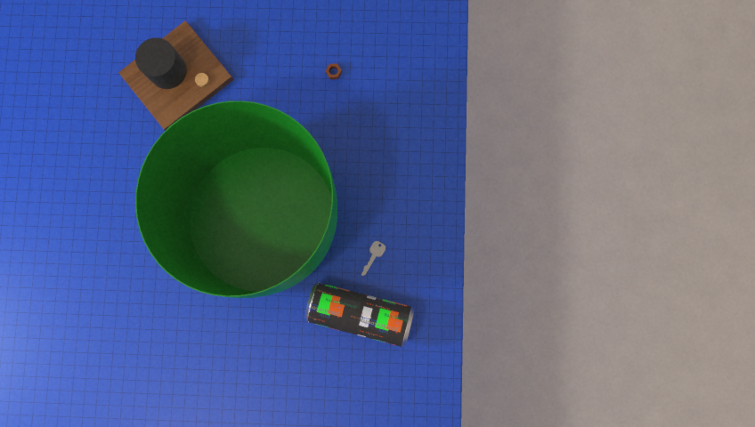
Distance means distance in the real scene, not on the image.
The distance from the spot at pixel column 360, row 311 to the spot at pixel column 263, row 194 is 215mm.
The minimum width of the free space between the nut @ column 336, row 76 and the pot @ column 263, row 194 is 113mm.
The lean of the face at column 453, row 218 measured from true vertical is 90°.
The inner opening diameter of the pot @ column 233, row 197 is 222mm.
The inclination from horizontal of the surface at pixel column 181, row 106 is 0°.
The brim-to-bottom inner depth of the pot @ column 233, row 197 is 180mm.
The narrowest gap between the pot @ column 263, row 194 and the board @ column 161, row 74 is 77mm.
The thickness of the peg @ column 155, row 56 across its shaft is 53mm.
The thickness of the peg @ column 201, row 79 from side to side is 18mm.
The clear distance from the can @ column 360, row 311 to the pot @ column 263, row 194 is 14mm.
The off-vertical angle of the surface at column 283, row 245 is 90°.
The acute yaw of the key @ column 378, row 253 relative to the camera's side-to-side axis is 59°.
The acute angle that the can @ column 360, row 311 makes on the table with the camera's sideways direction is 15°.
